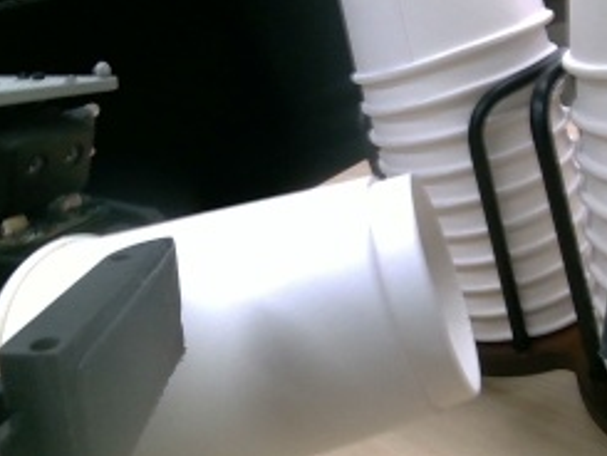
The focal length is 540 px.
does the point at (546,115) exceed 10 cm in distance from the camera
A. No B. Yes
B
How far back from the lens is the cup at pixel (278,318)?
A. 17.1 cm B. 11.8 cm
B
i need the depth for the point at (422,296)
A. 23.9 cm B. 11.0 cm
B
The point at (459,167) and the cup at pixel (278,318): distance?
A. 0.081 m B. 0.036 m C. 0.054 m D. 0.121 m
D
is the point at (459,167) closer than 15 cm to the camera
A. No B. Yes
A
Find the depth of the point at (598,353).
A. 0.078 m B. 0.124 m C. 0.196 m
C
